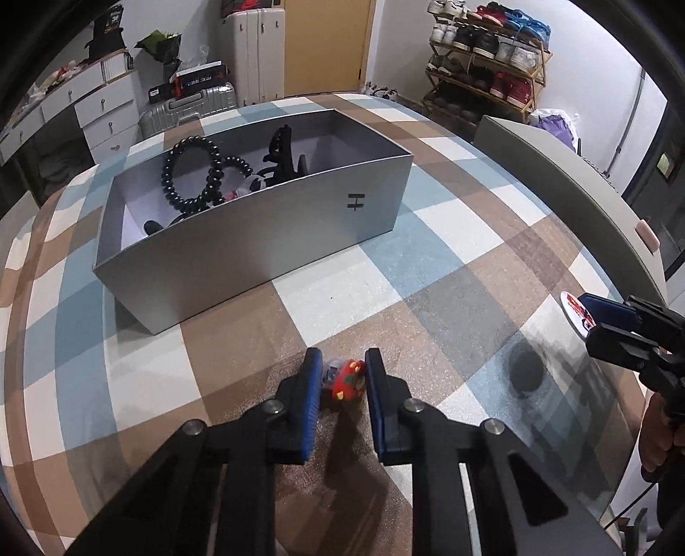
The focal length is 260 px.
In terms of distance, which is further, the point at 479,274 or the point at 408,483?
the point at 479,274

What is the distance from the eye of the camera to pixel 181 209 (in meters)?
0.14

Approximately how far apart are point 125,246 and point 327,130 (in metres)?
0.18

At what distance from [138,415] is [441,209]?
0.27 m

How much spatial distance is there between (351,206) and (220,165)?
8.6 cm

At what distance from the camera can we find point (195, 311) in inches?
5.36

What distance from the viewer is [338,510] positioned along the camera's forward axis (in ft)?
0.30

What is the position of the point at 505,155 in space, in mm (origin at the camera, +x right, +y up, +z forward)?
(254, 215, 314)

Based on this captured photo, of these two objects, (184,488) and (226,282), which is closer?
(184,488)

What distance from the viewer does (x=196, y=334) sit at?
132 mm

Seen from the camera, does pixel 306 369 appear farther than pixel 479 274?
No

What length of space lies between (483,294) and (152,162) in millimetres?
247

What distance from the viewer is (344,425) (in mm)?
115

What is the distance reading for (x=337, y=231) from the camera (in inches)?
6.13

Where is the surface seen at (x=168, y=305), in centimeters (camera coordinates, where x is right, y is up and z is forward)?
(-9.3, -0.7, 11.8)

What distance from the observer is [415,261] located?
6.93 inches

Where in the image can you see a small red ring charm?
[348,381]

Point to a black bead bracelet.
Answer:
(193, 173)

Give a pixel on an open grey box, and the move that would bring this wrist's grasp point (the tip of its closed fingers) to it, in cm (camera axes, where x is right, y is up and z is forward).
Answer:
(257, 231), offset (-4.1, 6.4, -1.0)

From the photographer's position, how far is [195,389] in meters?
0.12

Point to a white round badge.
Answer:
[576,312]

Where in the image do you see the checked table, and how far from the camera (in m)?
[385, 291], 0.160 m
